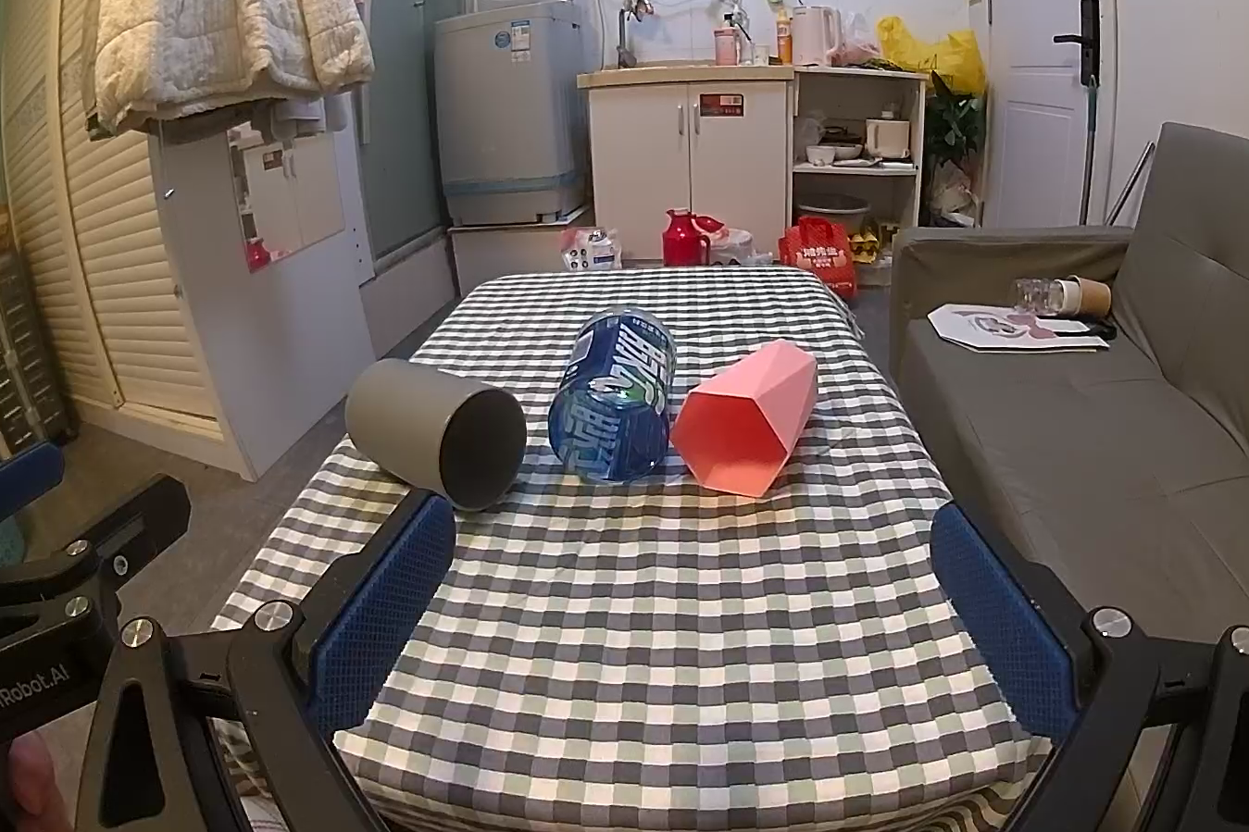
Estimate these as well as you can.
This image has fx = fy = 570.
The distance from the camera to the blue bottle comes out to 11.6 inches.
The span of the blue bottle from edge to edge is 2.4 inches.
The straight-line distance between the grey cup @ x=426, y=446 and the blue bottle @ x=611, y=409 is 3.9 inches.
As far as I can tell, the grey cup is 10.4 inches from the camera.
